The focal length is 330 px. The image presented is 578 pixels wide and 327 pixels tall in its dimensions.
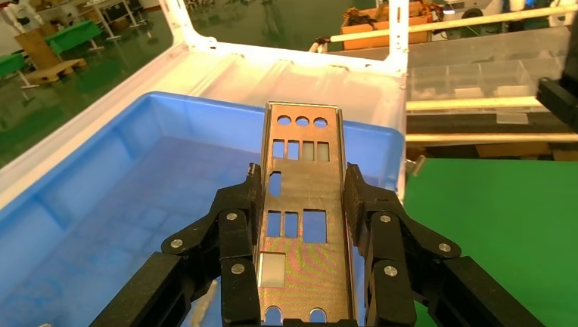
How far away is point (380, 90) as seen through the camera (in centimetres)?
59.8

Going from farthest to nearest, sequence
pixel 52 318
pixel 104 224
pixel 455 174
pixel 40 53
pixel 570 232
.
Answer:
pixel 40 53
pixel 455 174
pixel 570 232
pixel 104 224
pixel 52 318

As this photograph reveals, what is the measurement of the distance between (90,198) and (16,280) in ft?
0.369

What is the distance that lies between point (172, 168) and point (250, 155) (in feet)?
0.361

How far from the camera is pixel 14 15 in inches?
178.44

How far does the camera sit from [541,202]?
2.245 ft

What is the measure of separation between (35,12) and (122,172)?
5.794 meters

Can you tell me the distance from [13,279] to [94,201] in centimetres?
11.4

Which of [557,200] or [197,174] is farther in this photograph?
[557,200]

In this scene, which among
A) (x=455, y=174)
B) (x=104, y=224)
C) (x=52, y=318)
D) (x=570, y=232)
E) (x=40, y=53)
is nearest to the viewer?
(x=52, y=318)

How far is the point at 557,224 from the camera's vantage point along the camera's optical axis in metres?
0.635

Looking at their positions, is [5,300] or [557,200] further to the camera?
[557,200]

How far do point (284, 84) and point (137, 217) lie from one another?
331mm

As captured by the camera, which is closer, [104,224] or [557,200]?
[104,224]

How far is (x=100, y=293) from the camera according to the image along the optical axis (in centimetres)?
33.0

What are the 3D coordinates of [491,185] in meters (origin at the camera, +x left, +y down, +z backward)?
(-0.464, 0.051, -0.750)

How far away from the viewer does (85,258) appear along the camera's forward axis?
36.1cm

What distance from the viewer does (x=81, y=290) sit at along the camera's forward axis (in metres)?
0.333

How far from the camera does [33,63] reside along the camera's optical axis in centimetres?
463.3

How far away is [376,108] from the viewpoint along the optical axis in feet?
1.822

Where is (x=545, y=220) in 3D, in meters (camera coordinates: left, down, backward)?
(-0.510, 0.113, -0.648)

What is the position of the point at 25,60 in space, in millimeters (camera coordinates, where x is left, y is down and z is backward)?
(3708, -1447, -4614)

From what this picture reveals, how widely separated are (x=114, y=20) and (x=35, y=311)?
6.084 m
